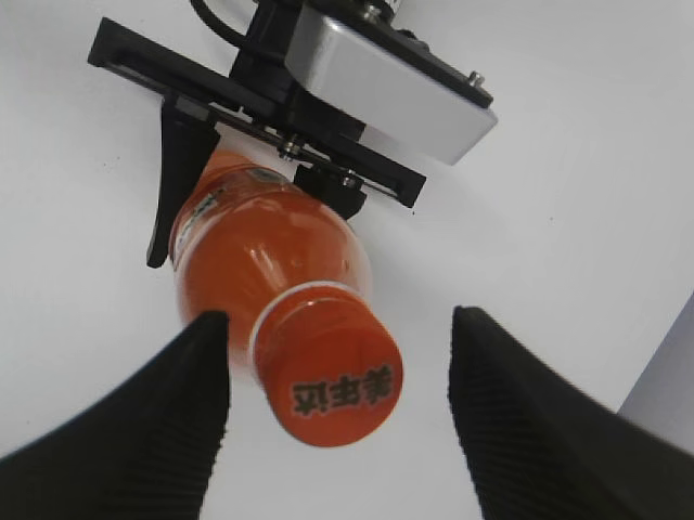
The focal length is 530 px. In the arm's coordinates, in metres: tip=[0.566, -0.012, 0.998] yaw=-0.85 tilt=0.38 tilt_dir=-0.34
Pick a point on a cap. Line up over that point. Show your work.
Cap: pixel (337, 391)
Going straight down, the gripper lands at: (344, 351)
Error right in the picture: about -0.005 m
Error up in the picture: about -0.003 m
Picture right, in the arm's axes = (cos(yaw), sin(yaw)) = (cos(-0.85), sin(-0.85)) = (0.660, -0.751)
Picture up, in the arm's axes = (-sin(yaw), cos(yaw)) = (0.751, 0.660)
Move = error right * picture right + error up * picture up = -0.005 * (0.660, -0.751) + (-0.003) * (0.751, 0.660) = (-0.006, 0.002) m
Goal = tip + move = (0.566, -0.012) + (-0.006, 0.002) = (0.560, -0.010) m
Length of the move = sqrt((-0.006)^2 + 0.002^2) = 0.006 m
Lined up to begin with (within 0.02 m)? 0.006 < 0.02, so yes
